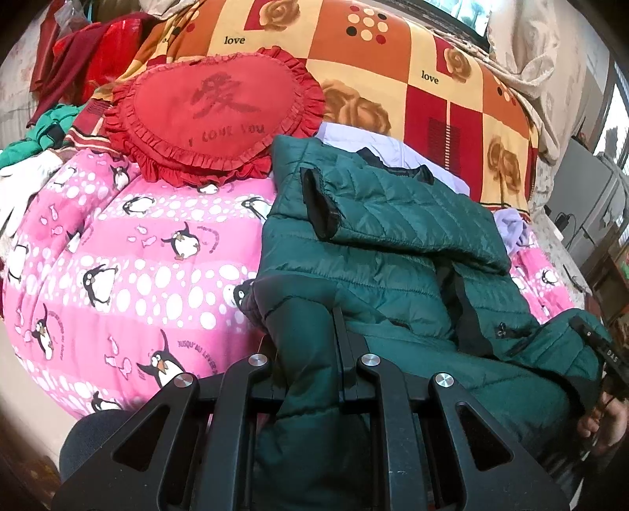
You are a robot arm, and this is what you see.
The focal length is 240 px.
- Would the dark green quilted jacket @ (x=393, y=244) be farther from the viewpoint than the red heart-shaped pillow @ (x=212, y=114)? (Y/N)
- N
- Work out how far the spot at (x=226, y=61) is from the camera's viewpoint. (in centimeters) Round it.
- About 36 centimeters
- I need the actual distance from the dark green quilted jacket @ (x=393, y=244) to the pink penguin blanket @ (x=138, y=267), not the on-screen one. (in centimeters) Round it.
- About 27 centimeters
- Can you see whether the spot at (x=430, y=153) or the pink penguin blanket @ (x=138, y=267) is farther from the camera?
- The spot at (x=430, y=153)
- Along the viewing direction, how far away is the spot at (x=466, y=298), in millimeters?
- About 236 millimeters
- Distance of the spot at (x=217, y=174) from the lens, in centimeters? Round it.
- About 36 centimeters
